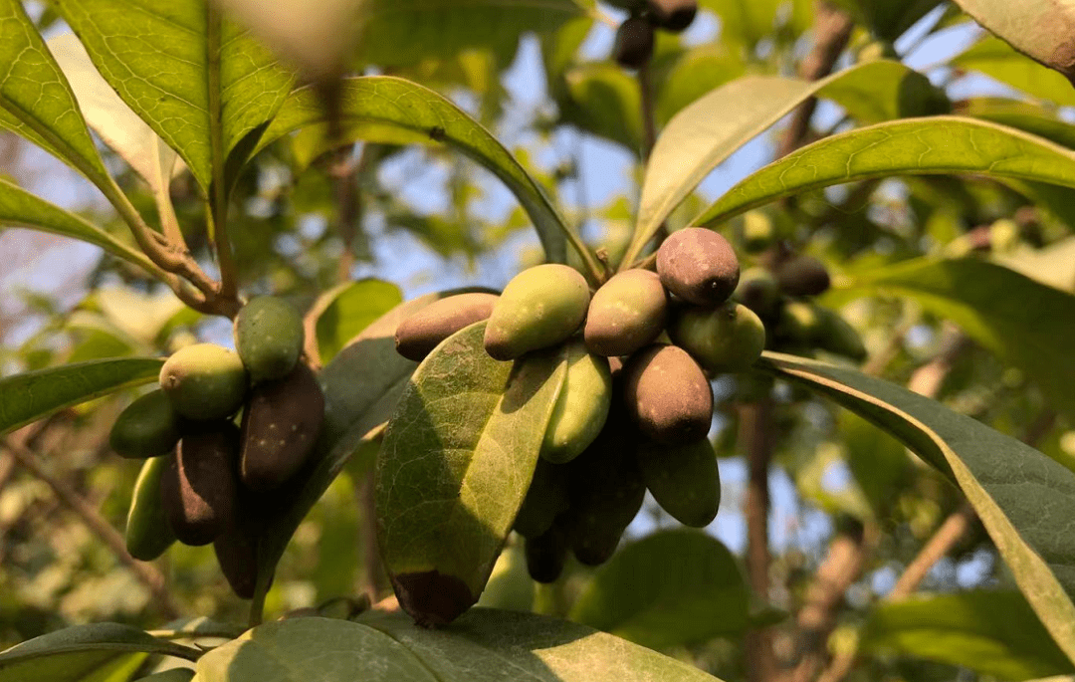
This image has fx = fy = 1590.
**Do you know how wide the olive-shaped fruit at column 280, row 428 is? I need it in cm. Round it.**
Around 1 centimeter.

**Longest side of the olive-shaped fruit at column 280, row 428 — how long? I need it in cm. Round it.**
Around 2 centimeters.

**How wide does the hand have to open to take the fruit cluster at column 615, row 386? I need it in cm. Round it.**
Around 5 centimeters.

